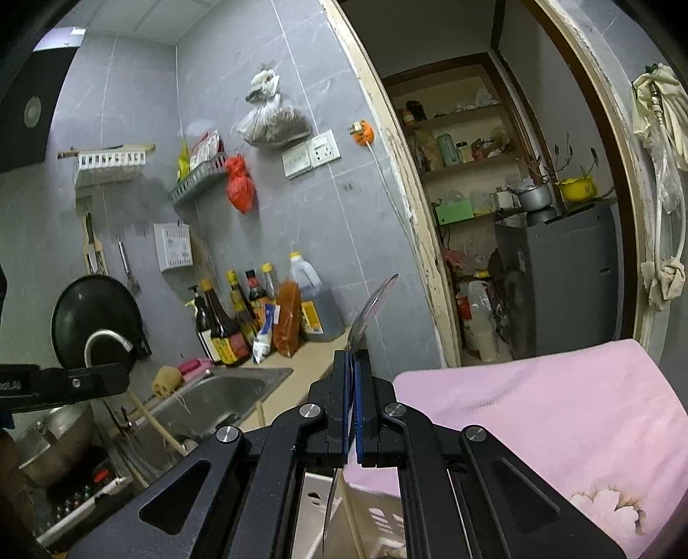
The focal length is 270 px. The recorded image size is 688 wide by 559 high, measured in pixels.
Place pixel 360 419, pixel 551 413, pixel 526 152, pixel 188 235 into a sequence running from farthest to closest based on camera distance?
pixel 526 152
pixel 188 235
pixel 551 413
pixel 360 419

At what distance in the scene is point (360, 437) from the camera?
0.074m

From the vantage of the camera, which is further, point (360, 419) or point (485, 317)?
point (485, 317)

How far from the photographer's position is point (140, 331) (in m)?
0.596

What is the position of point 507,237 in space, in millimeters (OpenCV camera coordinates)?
(765, -250, 1072)

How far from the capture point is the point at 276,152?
69.9 centimetres

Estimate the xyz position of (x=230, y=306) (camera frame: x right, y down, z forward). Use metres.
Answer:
(-0.394, 0.057, 0.844)

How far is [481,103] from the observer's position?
1356 mm

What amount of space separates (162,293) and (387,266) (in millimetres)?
722

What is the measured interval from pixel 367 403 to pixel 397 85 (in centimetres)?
218.0

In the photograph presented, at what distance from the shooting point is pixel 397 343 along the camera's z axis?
0.742 metres

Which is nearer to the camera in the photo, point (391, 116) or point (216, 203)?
point (391, 116)

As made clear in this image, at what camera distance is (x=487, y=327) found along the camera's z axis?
57.92 inches

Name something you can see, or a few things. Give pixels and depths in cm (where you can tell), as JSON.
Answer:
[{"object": "pot", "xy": [56, 434]}, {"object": "white holder", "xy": [370, 515], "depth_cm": 13.6}, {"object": "open doorway", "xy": [516, 214]}, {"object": "metal spoon", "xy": [372, 309], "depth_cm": 13.1}]

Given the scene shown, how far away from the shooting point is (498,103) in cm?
129.3

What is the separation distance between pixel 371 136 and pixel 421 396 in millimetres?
594

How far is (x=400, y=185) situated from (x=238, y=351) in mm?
634

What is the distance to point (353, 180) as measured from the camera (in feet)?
2.130
